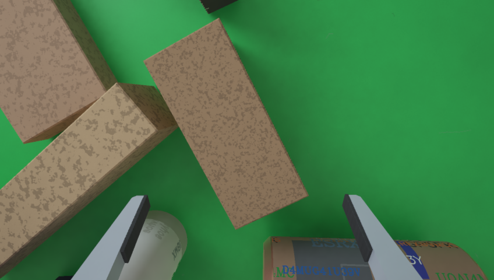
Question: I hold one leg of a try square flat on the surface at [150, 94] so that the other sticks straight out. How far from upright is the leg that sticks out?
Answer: roughly 90 deg

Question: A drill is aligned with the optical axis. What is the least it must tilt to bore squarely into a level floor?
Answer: roughly 9 deg

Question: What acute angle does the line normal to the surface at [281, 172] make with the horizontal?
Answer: roughly 90 deg

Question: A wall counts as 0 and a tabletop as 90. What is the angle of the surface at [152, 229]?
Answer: roughly 0 deg

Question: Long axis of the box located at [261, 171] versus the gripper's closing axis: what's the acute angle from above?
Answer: roughly 63 deg

